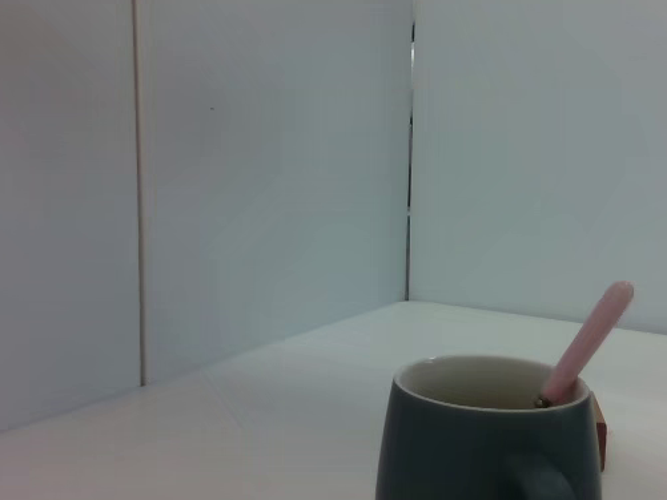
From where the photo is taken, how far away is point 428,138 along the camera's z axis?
35.96 inches

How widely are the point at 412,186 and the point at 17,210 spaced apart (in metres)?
0.51

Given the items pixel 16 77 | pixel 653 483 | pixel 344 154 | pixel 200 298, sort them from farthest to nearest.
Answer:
pixel 344 154, pixel 200 298, pixel 16 77, pixel 653 483

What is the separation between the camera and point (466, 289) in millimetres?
911

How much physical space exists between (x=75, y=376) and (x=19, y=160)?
0.15m

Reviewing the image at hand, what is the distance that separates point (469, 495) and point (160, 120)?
403 millimetres

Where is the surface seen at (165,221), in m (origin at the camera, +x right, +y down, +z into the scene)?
(-0.127, -0.022, 0.618)

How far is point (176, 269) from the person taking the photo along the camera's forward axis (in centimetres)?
63.3

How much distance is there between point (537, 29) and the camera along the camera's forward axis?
32.82 inches

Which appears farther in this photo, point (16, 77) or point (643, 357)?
point (643, 357)

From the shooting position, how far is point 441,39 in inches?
35.06

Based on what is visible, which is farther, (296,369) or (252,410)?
(296,369)

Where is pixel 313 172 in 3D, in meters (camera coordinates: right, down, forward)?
(-0.019, -0.074, 0.770)

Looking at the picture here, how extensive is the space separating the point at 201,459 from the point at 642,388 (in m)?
0.35

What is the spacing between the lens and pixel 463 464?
29.5cm

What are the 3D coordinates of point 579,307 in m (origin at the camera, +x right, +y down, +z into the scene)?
(0.259, 0.061, 0.847)

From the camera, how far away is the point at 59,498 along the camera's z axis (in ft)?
1.42

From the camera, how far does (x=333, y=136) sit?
0.79 metres

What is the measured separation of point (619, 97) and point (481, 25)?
0.550 feet

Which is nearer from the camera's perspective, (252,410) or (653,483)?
(653,483)

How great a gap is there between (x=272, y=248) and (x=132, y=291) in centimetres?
16.2

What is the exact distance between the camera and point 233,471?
0.47 metres

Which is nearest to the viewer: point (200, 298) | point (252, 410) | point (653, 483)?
point (653, 483)
